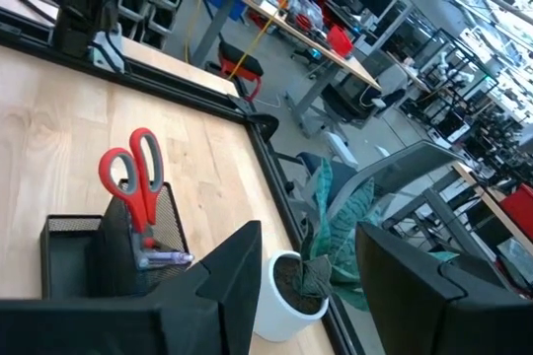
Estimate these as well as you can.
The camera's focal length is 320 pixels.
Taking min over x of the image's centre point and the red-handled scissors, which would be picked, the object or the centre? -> The object.
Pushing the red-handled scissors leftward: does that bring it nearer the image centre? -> No.
